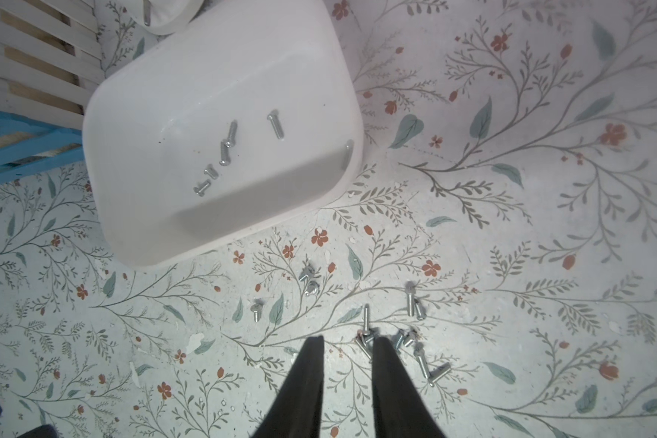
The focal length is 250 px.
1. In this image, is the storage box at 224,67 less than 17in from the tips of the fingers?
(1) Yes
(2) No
1
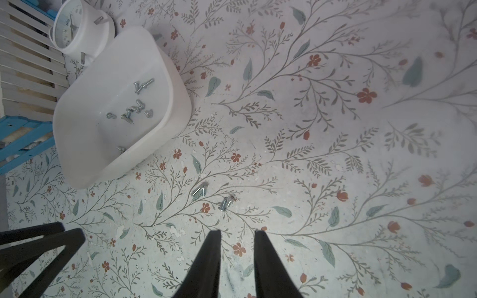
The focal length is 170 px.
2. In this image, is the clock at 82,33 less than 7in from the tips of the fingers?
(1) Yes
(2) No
2
